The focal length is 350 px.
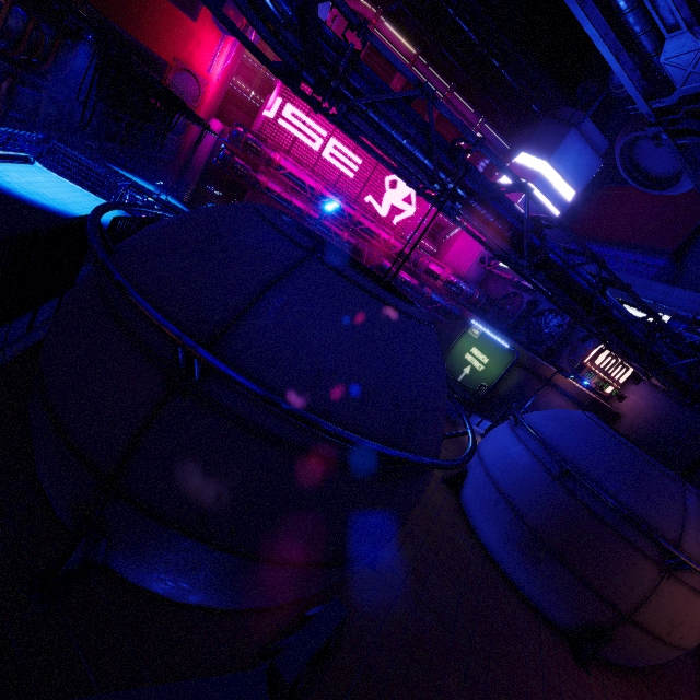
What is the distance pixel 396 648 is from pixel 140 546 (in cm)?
505

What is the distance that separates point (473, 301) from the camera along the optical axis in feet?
122

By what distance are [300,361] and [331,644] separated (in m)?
4.54

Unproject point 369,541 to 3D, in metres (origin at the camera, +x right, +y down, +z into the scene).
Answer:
(0.28, 2.84, 5.18)

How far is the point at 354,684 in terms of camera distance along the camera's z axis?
215 inches

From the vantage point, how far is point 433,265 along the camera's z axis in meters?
38.1

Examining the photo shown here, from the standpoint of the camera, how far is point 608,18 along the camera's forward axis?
1692 inches

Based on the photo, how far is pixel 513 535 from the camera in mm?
10180

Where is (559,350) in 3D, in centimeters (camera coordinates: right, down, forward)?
(1776, 5, 2967)

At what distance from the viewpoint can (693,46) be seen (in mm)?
5465

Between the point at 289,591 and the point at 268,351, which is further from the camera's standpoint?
the point at 289,591

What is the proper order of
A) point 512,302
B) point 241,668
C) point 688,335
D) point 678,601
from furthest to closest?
point 512,302, point 688,335, point 678,601, point 241,668

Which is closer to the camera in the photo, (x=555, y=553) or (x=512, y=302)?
(x=555, y=553)

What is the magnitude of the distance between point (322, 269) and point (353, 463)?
2609 millimetres

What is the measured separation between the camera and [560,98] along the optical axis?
4478 centimetres

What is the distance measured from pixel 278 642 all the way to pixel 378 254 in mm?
35387

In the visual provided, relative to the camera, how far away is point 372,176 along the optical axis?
3916 cm

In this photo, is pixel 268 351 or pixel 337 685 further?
pixel 337 685

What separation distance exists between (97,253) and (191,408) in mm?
2126

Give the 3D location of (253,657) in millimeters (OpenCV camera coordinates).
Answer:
(-1378, 4385, 4984)

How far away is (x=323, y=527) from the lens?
4.47 metres

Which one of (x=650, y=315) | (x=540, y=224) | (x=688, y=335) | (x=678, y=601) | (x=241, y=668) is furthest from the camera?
(x=688, y=335)

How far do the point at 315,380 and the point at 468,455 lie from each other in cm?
289
